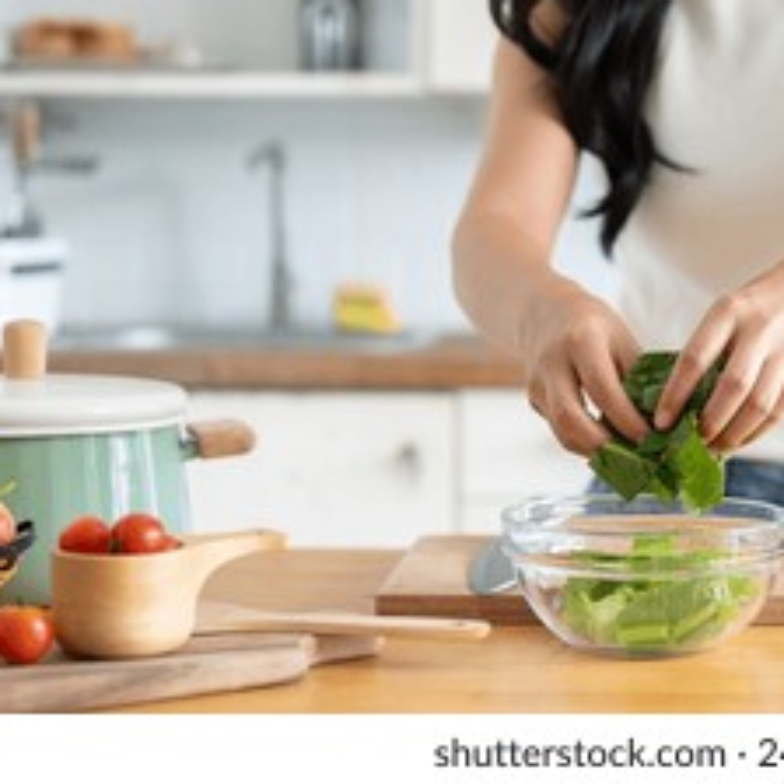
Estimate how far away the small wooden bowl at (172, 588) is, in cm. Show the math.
Opposite edges: (51, 572), (285, 545)
True size ≈ 14.8 cm
Size in the image = √((285 - 51)² + (572 - 545)²) = 236 px
Focal length ≈ 2140 px
Distance = focal length · true size / size in the image = 2140 · 14.8 / 236 = 134.2 cm
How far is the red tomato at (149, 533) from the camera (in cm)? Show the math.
Opposite edges: (110, 545), (179, 541)
True size ≈ 4.4 cm
Size in the image = √((179 - 110)² + (545 - 541)²) = 69 px
Distance = focal length · true size / size in the image = 2140 · 4.4 / 69 = 136.5 cm
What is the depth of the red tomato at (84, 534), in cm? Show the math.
Opposite edges: (58, 536), (112, 536)
True size ≈ 3.5 cm
Size in the image = 112 - 58 = 54 px
Distance = focal length · true size / size in the image = 2140 · 3.5 / 54 = 138.7 cm
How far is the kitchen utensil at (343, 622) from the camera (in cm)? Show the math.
Opposite edges: (197, 617), (489, 624)
True size ≈ 19.3 cm
Size in the image = √((489 - 197)² + (624 - 617)²) = 292 px
Distance = focal length · true size / size in the image = 2140 · 19.3 / 292 = 141.4 cm
